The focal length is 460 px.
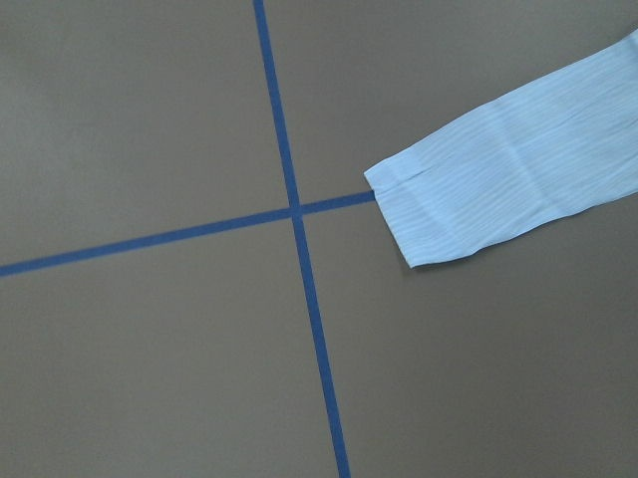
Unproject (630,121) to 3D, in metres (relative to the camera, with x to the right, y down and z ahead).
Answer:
(0.288, -0.111, 0.428)

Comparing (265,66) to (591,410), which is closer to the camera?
(591,410)

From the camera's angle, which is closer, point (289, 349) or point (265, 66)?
point (289, 349)

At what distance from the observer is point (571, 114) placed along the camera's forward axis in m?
0.431

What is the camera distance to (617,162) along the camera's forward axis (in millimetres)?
423

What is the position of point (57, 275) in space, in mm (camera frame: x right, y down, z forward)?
(-245, 31, 433)

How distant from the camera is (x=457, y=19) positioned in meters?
0.448

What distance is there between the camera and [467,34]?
17.56 inches

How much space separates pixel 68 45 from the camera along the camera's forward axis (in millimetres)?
463

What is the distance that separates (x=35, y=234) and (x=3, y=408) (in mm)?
161

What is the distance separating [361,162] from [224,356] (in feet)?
0.712

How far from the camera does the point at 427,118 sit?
43.8 centimetres

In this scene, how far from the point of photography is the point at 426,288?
0.417 meters

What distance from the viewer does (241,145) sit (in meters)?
0.442

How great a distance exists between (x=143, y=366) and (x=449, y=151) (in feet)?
1.124

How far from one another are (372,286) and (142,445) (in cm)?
24.8

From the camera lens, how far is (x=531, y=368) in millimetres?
404

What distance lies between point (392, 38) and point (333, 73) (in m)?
0.067

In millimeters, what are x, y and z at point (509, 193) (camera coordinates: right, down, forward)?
(174, -44, 424)

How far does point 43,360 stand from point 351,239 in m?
0.303
